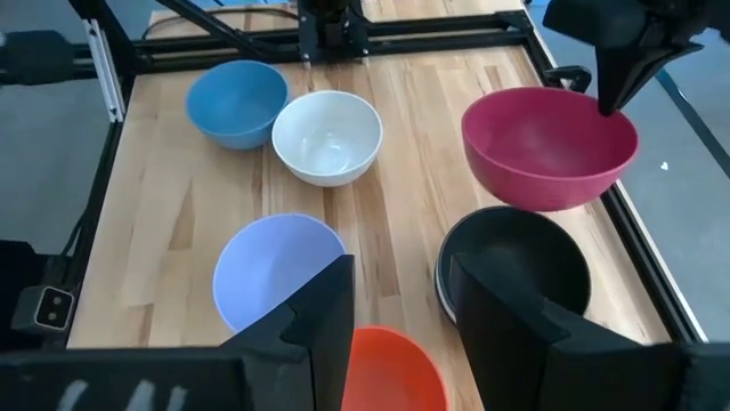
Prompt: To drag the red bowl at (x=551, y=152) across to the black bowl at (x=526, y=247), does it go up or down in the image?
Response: down

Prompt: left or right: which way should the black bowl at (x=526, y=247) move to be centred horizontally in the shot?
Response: left

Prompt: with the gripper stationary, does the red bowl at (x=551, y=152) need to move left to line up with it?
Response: yes

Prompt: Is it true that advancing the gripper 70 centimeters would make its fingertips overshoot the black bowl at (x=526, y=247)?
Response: yes

